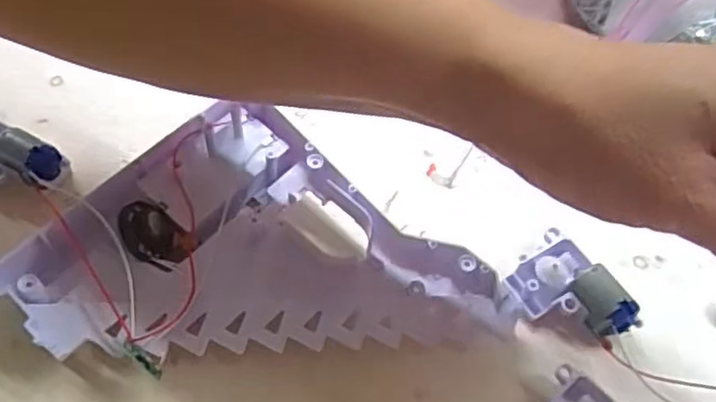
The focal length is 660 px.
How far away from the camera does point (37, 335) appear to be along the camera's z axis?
0.788ft

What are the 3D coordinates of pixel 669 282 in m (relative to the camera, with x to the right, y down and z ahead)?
(0.137, 0.036, 0.289)

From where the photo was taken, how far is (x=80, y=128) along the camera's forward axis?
1.040 ft

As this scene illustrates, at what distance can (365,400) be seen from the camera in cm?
25.5

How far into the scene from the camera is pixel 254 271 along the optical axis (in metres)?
0.268

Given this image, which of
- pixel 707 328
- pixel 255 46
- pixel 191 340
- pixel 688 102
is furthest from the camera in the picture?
pixel 707 328

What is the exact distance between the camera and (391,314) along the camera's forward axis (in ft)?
0.860

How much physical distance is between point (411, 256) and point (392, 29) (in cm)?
11.3

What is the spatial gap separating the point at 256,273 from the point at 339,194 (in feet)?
0.155

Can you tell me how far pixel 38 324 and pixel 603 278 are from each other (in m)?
0.219

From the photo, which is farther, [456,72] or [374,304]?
[374,304]

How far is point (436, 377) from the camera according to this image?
0.853 ft

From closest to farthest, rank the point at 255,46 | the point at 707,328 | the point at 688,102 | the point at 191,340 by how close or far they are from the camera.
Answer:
the point at 688,102
the point at 255,46
the point at 191,340
the point at 707,328

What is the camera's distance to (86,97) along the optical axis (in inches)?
12.98

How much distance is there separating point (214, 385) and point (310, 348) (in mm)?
40

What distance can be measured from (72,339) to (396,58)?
0.160 metres

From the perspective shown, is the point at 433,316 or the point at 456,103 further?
the point at 433,316

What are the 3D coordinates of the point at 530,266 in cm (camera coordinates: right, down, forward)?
(7.4, 2.8, 28.2)

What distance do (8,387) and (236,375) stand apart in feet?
0.280

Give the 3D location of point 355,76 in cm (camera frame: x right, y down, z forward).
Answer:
(-0.1, -3.8, 19.9)

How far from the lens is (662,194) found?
177 mm

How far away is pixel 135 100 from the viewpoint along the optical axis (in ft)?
1.074
